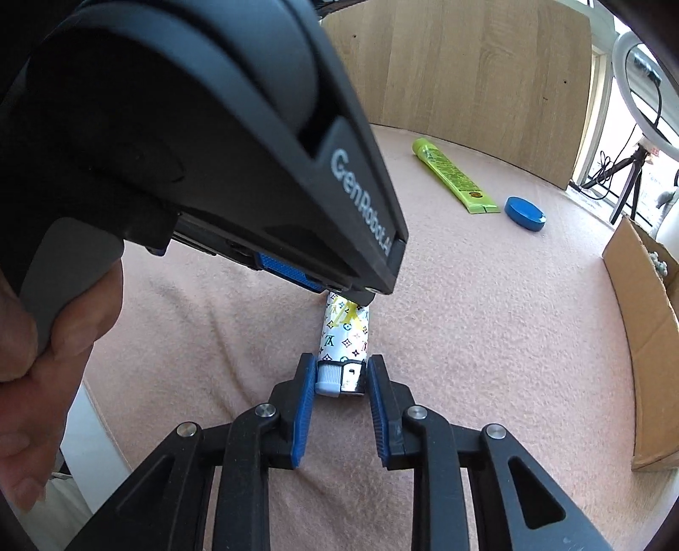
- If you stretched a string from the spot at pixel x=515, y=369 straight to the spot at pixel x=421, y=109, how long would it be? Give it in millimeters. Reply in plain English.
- My estimate is 465 mm.
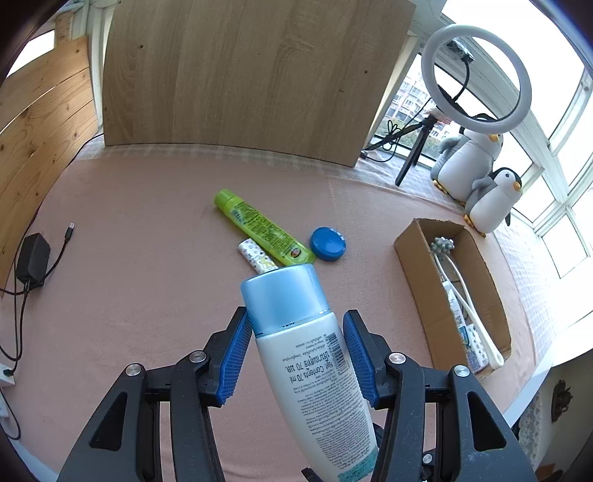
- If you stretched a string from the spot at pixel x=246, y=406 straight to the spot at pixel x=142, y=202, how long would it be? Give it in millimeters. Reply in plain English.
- My estimate is 296 mm.
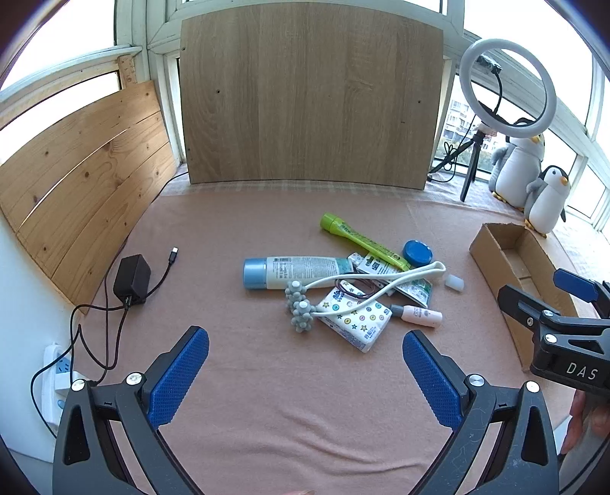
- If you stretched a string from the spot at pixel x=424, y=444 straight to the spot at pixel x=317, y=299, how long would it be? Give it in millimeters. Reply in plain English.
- My estimate is 222 mm.
